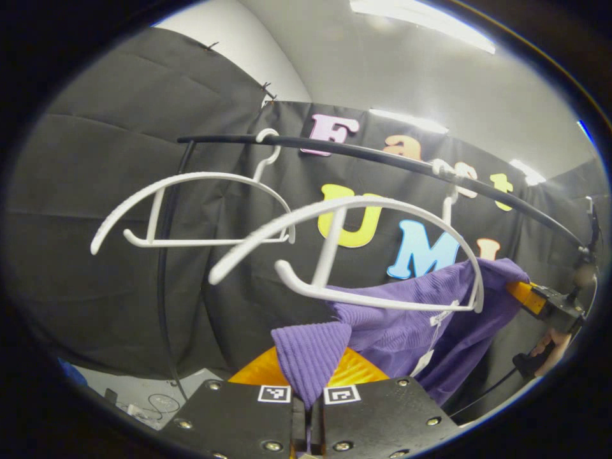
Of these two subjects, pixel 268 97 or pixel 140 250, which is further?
pixel 268 97

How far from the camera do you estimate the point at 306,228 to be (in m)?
0.98

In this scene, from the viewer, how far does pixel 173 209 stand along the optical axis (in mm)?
377

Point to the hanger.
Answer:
[340,255]

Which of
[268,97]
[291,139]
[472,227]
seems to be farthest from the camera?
[268,97]

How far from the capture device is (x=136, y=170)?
594 mm

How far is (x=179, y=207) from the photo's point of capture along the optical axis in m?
0.84

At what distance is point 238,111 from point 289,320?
55.85 inches

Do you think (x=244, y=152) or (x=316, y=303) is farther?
(x=244, y=152)

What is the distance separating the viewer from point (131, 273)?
63.0 cm

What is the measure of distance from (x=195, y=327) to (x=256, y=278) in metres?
0.52

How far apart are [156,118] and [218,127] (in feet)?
1.35

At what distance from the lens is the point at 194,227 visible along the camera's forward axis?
925 millimetres

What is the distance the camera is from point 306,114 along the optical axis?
1.18 m

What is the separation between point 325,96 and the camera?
114.75 inches

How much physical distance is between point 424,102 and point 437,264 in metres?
2.95

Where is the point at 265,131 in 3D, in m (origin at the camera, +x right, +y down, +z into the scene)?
(-0.061, -0.169, 0.272)

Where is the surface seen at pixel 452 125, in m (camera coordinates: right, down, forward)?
(2.438, -1.975, 2.275)
